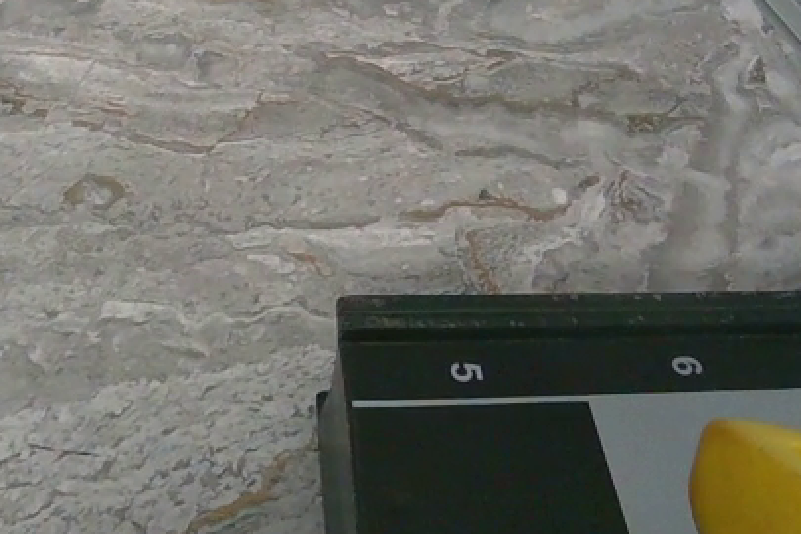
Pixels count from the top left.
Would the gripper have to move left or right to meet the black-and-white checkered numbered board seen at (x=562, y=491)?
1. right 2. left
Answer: 1.
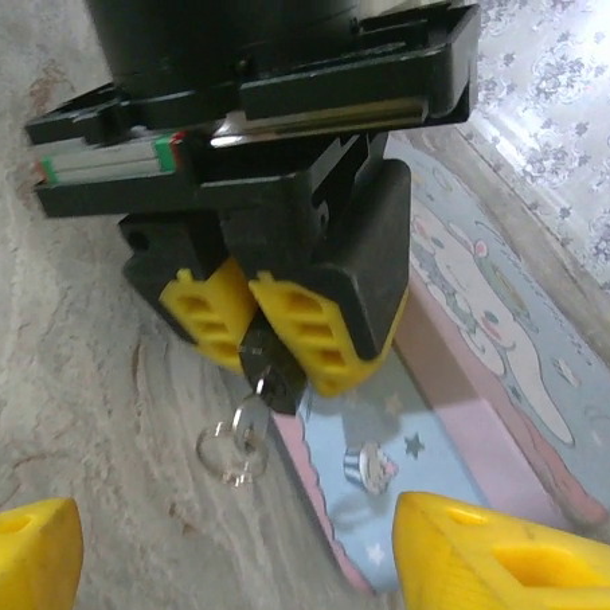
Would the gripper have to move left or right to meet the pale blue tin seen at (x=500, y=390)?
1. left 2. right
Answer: 2.
